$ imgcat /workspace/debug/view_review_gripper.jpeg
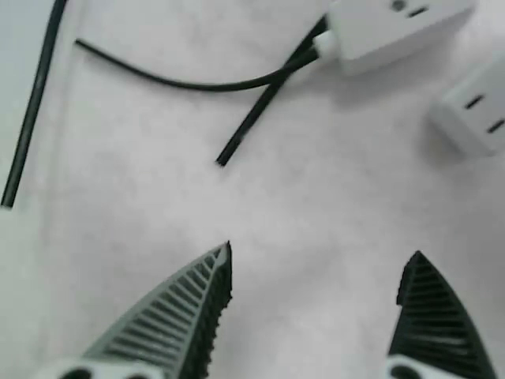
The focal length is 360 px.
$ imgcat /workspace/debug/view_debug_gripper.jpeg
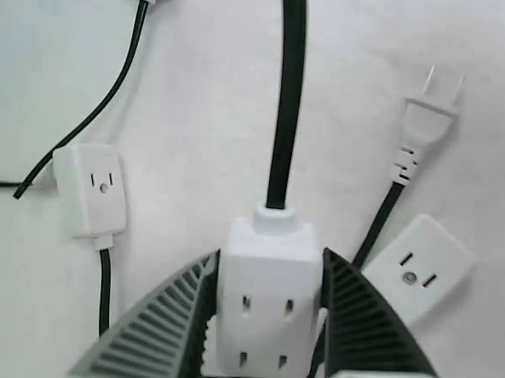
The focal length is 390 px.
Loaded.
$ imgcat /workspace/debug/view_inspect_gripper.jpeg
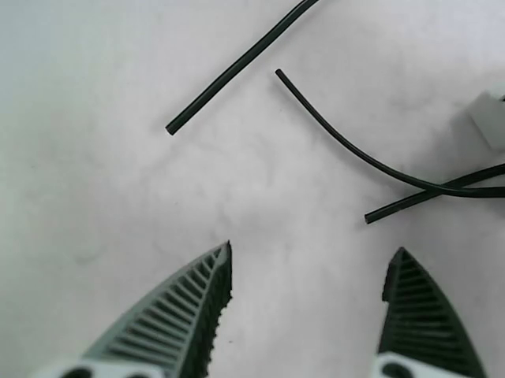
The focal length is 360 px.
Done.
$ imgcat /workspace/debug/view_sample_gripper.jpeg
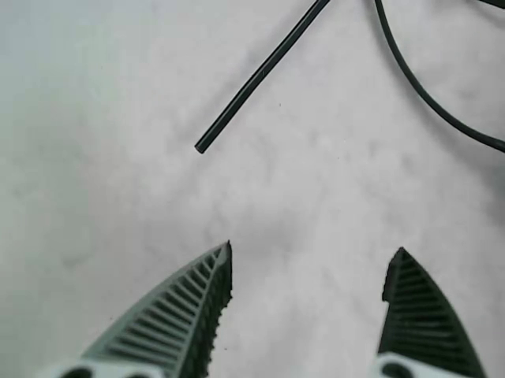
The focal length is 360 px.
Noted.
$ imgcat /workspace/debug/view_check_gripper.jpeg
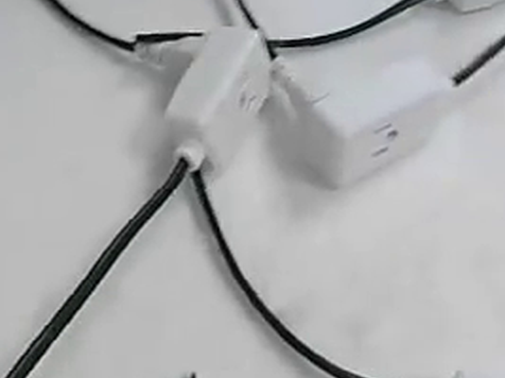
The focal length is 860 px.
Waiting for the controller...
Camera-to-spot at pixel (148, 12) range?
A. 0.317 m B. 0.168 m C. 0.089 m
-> A
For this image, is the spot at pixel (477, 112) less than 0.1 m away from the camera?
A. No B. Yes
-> A
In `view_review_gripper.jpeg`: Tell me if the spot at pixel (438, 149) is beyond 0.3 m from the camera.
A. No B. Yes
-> A
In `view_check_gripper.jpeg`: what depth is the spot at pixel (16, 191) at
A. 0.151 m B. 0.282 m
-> B
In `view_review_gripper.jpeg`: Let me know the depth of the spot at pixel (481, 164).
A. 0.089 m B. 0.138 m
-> B
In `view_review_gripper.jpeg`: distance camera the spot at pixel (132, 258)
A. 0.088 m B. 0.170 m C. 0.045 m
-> B
